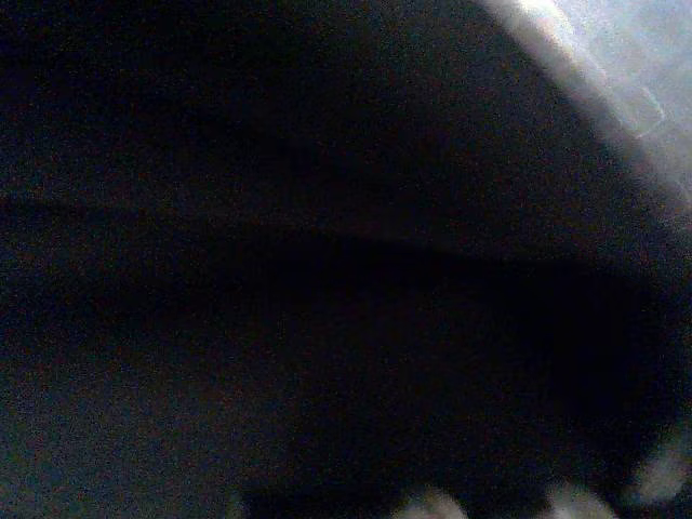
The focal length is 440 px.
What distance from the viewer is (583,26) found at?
86 mm

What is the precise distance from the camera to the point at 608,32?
85 mm
